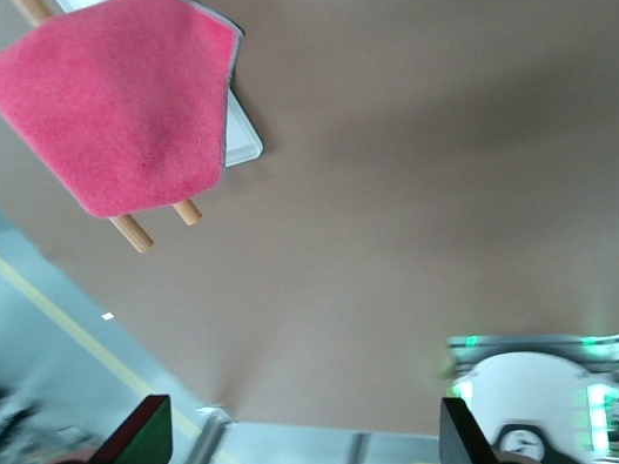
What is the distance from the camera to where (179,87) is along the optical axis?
37.2 centimetres

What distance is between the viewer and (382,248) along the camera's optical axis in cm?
48.8

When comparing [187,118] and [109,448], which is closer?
[109,448]

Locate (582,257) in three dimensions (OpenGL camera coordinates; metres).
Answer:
(0.259, -0.025, -0.415)

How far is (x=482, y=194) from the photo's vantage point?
40.5 cm

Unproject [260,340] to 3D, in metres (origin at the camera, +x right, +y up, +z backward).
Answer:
(-0.073, -0.162, -0.690)

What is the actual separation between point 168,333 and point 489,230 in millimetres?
552

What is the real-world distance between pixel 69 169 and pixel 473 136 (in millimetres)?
317

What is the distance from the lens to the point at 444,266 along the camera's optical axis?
1.564 feet

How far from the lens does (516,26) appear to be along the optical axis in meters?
0.309

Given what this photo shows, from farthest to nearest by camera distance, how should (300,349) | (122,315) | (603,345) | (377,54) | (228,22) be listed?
(122,315) > (300,349) > (603,345) > (228,22) > (377,54)

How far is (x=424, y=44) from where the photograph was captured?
0.338 m

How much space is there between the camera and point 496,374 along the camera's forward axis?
52.1cm

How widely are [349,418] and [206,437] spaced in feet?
1.076

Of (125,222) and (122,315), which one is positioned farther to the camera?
(122,315)

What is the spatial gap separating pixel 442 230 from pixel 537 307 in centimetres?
14.1

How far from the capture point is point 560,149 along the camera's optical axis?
0.355m
